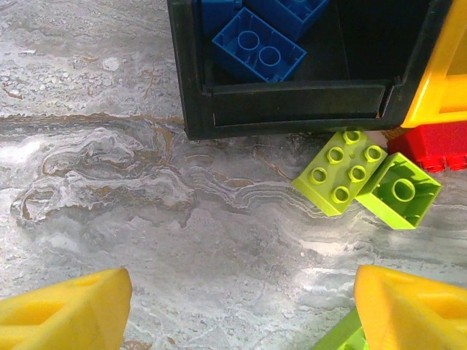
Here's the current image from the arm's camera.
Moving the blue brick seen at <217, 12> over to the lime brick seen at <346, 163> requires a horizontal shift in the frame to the right.
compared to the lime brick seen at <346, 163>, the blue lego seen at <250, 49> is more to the left in this shot.
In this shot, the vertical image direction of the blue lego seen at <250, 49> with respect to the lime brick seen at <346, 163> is up.
